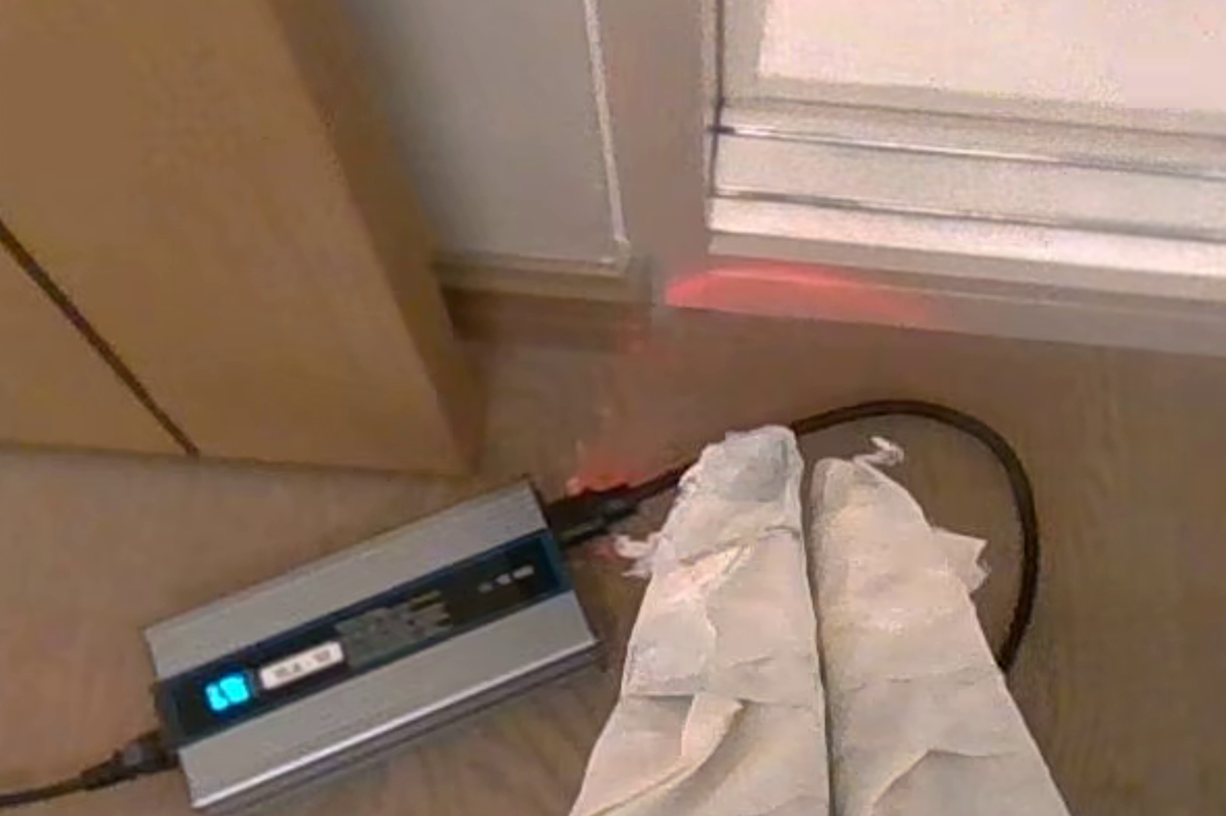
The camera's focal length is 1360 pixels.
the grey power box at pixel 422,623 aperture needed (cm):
10.8
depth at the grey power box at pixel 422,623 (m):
0.709
